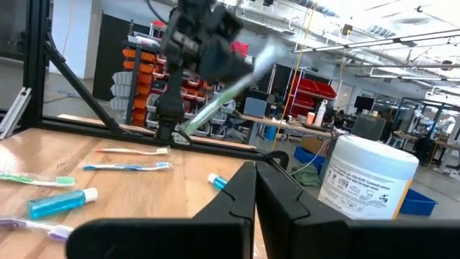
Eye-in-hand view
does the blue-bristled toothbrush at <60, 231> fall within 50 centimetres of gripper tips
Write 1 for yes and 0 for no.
1
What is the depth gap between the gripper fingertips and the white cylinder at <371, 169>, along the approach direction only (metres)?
Roughly 0.171 metres.
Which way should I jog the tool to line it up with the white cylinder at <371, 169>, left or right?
My answer: right.
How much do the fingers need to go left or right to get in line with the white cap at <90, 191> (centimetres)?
24.9 centimetres to the left, more or less.
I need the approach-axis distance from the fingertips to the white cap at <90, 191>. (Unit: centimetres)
23.4 centimetres in the pointing direction.
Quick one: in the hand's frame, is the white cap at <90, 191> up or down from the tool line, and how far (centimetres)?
In the gripper's frame, the vertical correction needed to align with the white cap at <90, 191> is 17.7 centimetres down.
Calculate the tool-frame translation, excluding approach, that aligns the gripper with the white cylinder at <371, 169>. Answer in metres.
The gripper should go 0.173 metres to the right and 0.098 metres down.
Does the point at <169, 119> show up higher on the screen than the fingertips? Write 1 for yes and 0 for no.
1.
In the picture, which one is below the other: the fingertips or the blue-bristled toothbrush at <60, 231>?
The blue-bristled toothbrush at <60, 231> appears below the fingertips in the picture.
